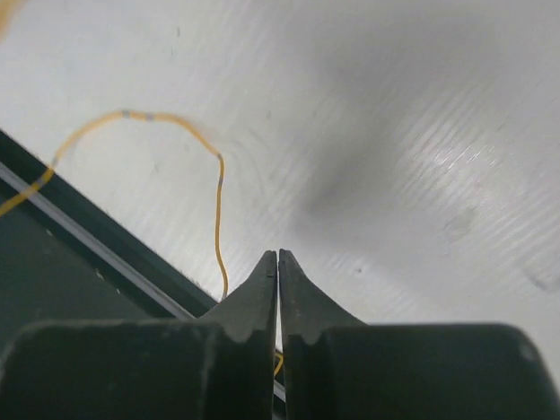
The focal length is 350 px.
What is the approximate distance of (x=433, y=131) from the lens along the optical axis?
142 millimetres

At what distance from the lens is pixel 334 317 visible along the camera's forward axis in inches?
3.12

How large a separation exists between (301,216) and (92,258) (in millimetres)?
132

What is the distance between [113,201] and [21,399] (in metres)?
0.18

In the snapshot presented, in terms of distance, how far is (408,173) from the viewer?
150 millimetres

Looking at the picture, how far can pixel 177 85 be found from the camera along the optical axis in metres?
0.16

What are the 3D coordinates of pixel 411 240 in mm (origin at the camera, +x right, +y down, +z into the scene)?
(60, 14, 159)

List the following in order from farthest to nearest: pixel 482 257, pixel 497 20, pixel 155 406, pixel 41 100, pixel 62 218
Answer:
1. pixel 62 218
2. pixel 41 100
3. pixel 482 257
4. pixel 497 20
5. pixel 155 406

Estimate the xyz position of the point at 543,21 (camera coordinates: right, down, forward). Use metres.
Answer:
(0.092, -0.066, 0.122)

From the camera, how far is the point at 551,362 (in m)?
0.16

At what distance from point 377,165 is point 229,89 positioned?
7.4 cm

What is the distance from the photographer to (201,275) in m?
0.19

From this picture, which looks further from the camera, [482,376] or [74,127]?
[74,127]

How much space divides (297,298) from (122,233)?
0.14m

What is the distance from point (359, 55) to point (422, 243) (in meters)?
0.09

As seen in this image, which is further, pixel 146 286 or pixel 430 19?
pixel 146 286

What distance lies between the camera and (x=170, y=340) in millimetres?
32

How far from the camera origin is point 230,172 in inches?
6.69

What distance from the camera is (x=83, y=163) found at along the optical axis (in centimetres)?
18.9

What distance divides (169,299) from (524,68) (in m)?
0.20

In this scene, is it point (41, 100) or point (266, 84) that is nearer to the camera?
point (266, 84)

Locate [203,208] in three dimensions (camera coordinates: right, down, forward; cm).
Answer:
(-3.9, -0.1, 18.0)

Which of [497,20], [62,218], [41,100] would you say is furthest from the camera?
[62,218]
